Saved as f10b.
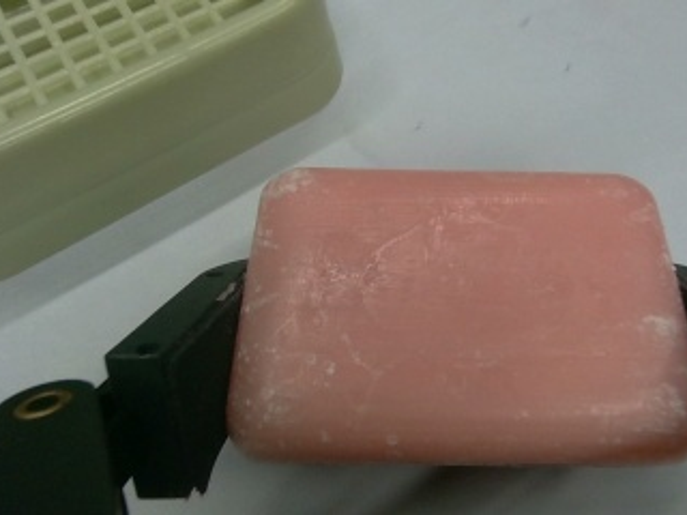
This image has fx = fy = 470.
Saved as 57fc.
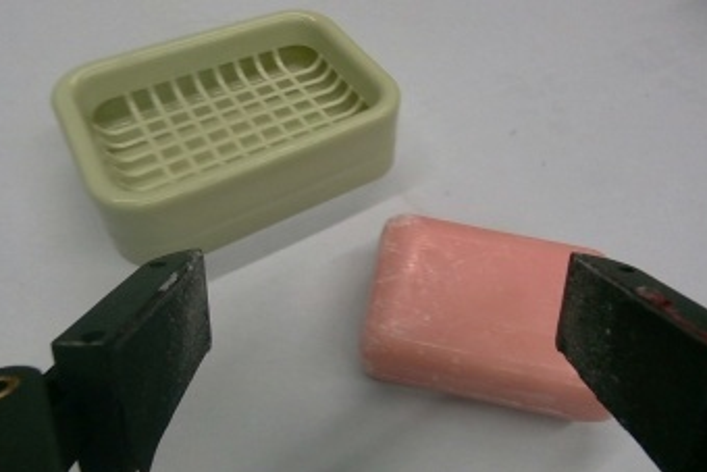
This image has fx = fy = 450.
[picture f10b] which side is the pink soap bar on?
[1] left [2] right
2
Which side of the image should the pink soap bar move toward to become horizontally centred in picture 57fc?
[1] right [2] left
2
